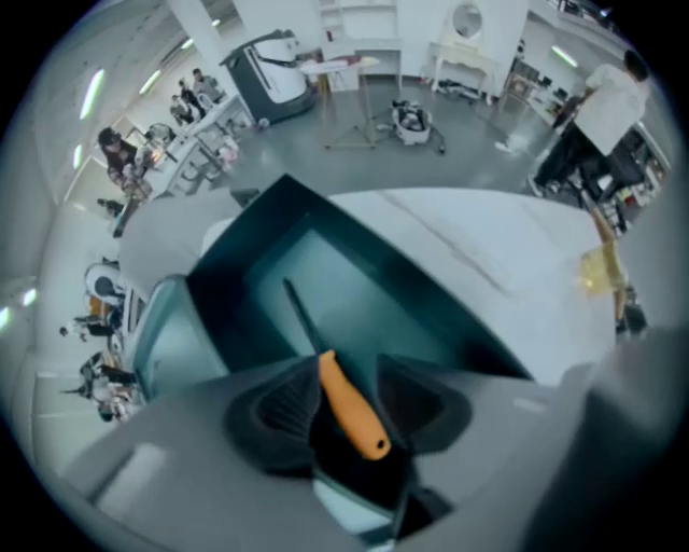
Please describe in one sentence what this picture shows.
A wide-angle view from a gripper shows an orange-handled tool between its dark fingers above an open dark green container on a table, with people and equipment in the room beyond.
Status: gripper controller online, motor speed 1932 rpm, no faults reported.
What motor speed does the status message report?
1932 rpm
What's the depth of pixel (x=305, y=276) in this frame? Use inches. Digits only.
5.8
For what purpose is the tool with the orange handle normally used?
It is normally used to tighten or loosen screws.
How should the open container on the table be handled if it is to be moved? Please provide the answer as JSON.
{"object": "open container", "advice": ["Hold it securely by opposite sides", "Keep it level so that nothing inside falls out", "Set it down gently on a stable surface"]}
